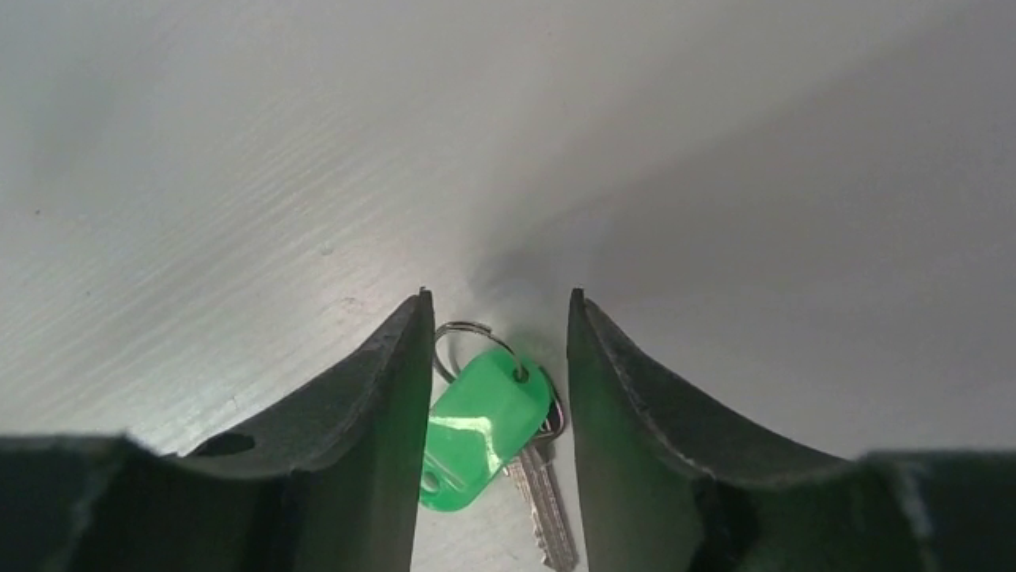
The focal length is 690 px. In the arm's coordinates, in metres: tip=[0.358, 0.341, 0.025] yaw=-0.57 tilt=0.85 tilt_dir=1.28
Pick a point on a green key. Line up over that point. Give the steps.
Green key: pixel (488, 412)
Spot straight below the gripper: (515, 298)
Error right in the picture: about -0.004 m
Error up in the picture: about -0.026 m
Picture right, in the arm's axes = (cos(yaw), sin(yaw)) = (cos(-0.57), sin(-0.57)) = (0.842, -0.540)
Picture up, in the arm's axes = (-sin(yaw), cos(yaw)) = (0.540, 0.842)
Move = error right * picture right + error up * picture up = -0.004 * (0.842, -0.540) + (-0.026) * (0.540, 0.842) = (-0.017, -0.020) m
Target = tip + move = (0.358, 0.341) + (-0.017, -0.020) = (0.341, 0.321) m
Length of the move = sqrt((-0.017)^2 + (-0.020)^2) = 0.026 m
Lined up before the move (within 0.02 m)? 0.026 >= 0.02, so no
